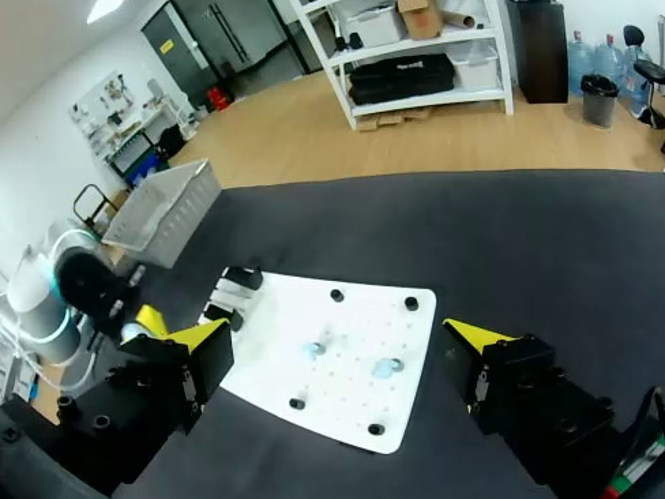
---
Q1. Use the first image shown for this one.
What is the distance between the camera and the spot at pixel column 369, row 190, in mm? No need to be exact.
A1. 398 millimetres

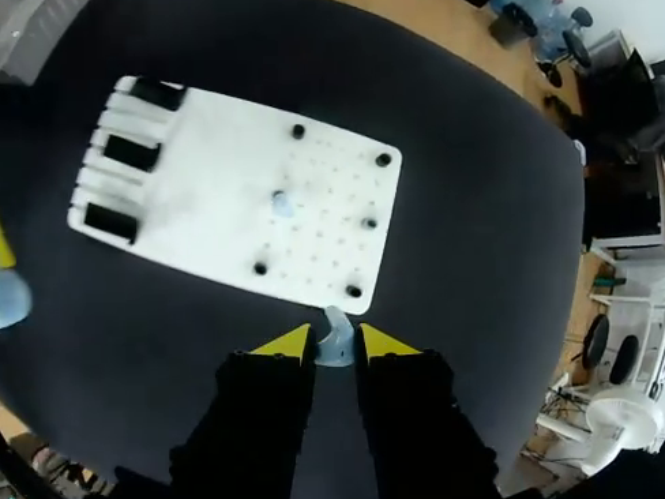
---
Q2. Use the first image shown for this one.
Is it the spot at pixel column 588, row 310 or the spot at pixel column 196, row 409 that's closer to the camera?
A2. the spot at pixel column 196, row 409

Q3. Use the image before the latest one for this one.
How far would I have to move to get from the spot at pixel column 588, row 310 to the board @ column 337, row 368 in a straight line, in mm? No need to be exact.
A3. 246 millimetres

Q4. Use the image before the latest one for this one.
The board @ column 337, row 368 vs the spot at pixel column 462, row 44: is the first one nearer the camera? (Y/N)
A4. Y

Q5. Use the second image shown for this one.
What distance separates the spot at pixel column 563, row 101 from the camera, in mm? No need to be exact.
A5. 1339 millimetres

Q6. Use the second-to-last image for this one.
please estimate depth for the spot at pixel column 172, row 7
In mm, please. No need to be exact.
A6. 2721 millimetres

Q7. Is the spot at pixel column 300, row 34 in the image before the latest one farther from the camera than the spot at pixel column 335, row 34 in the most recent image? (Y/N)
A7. Y

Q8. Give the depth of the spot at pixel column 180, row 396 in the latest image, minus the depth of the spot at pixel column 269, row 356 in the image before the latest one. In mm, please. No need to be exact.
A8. -76 millimetres

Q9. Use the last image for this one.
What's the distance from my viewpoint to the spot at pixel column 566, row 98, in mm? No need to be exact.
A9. 1364 millimetres

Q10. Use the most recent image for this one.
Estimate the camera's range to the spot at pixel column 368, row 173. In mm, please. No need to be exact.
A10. 254 millimetres

